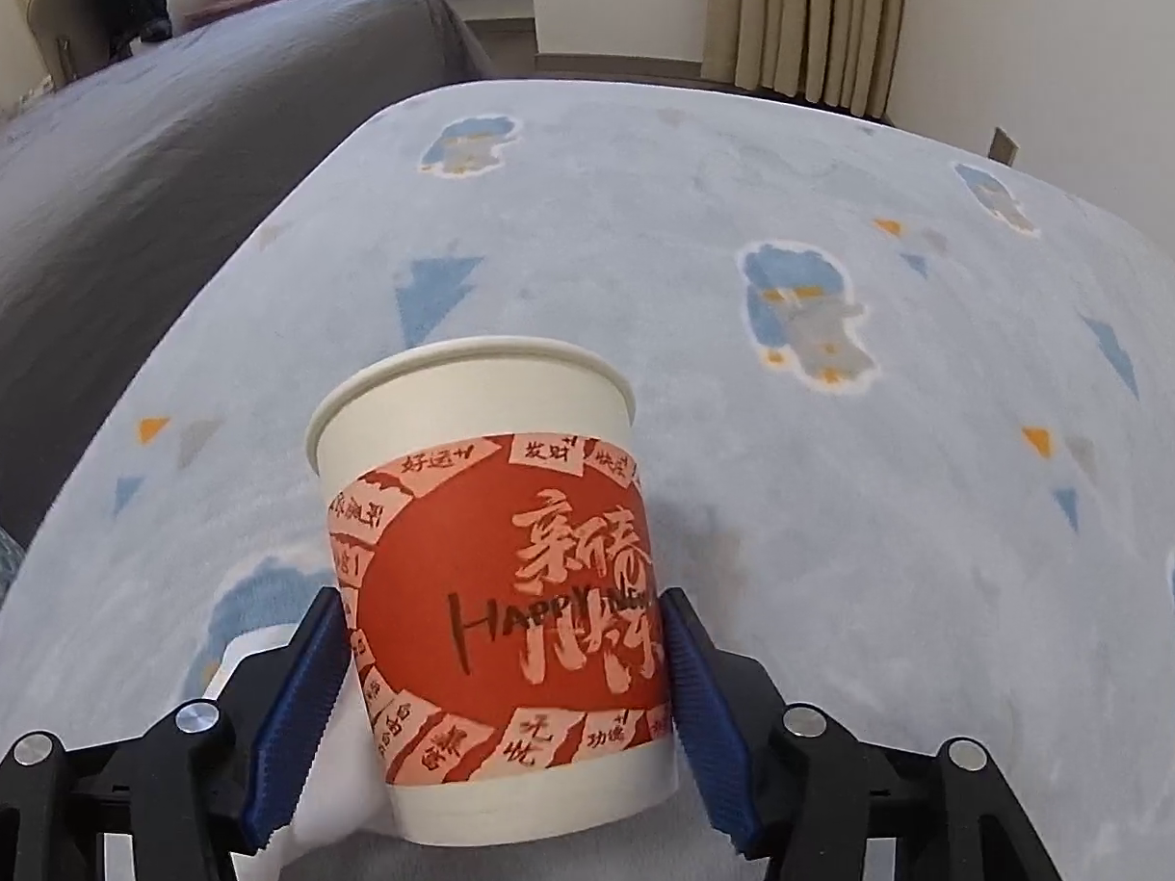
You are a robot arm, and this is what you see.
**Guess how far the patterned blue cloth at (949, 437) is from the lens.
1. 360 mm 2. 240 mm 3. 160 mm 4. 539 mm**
3. 160 mm

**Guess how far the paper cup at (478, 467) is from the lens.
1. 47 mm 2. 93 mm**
2. 93 mm

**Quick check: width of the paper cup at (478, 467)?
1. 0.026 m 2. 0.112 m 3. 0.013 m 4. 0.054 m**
4. 0.054 m

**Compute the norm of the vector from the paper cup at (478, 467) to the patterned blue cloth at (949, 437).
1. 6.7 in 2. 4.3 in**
1. 6.7 in

